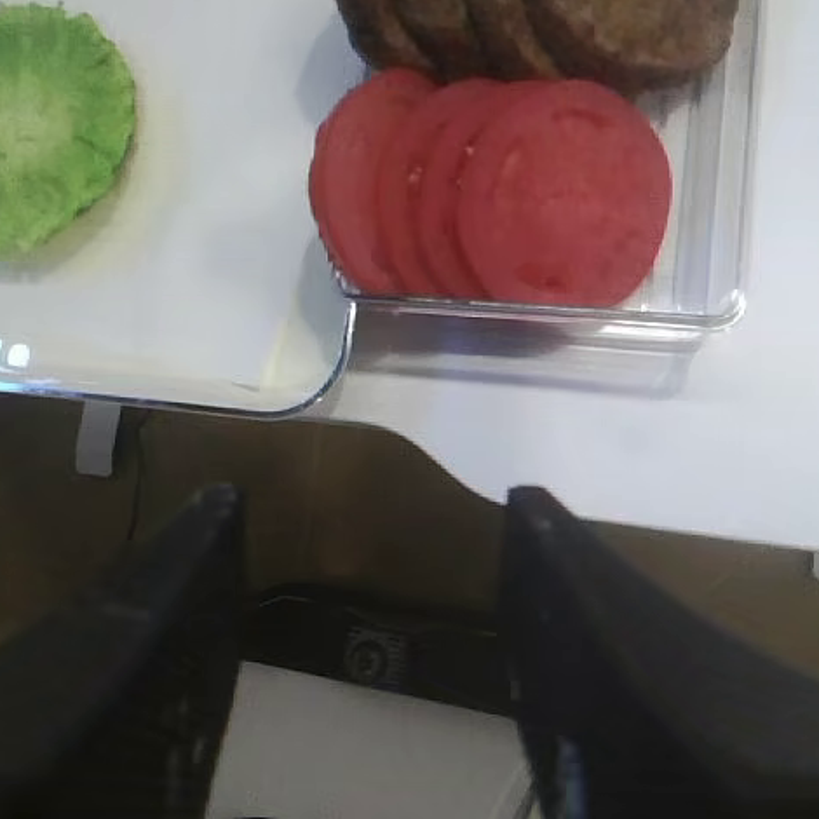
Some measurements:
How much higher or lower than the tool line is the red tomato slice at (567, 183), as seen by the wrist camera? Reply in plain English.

Measured in the wrist cam image, the red tomato slice at (567, 183)'s vertical distance from the end effector's aim line is 22 millimeters up.

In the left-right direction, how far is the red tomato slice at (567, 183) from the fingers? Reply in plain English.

The side offset from the fingertips to the red tomato slice at (567, 183) works out to 67 millimeters to the right.

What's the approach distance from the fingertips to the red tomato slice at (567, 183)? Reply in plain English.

The along-axis distance from the fingertips to the red tomato slice at (567, 183) works out to 188 millimeters.

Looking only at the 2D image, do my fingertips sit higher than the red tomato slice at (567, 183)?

No.

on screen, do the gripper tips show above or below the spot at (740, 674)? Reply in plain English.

The gripper tips appear above the spot at (740, 674) in the picture.

